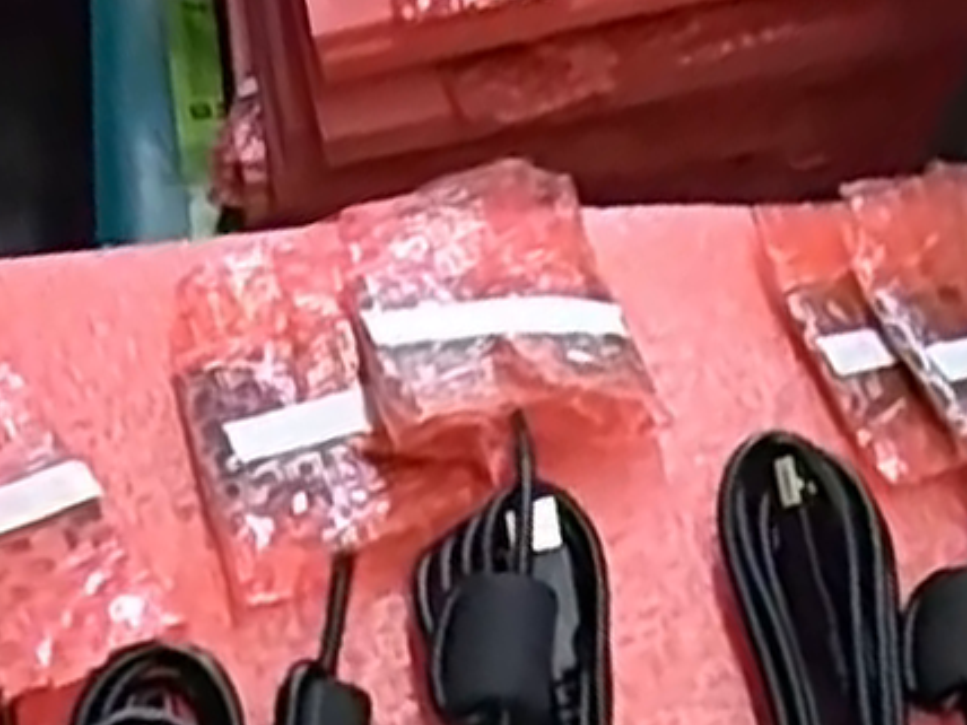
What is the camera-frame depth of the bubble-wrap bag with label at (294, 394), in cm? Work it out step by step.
Opposite edges: (231, 246), (301, 591)
Real span parallel to the image plane ≈ 8.7 cm
Span in the image = √((301 - 231)² + (591 - 246)²) = 352 px
Focal length ≈ 1760 px
Depth = focal length · real span / span in the image = 1760 · 8.7 / 352 = 43.5 cm
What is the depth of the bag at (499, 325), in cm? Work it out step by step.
Opposite edges: (487, 164), (549, 436)
Real span parallel to the image plane ≈ 7.1 cm
Span in the image = √((549 - 487)² + (436 - 164)²) = 279 px
Depth = focal length · real span / span in the image = 1760 · 7.1 / 279 = 44.8 cm
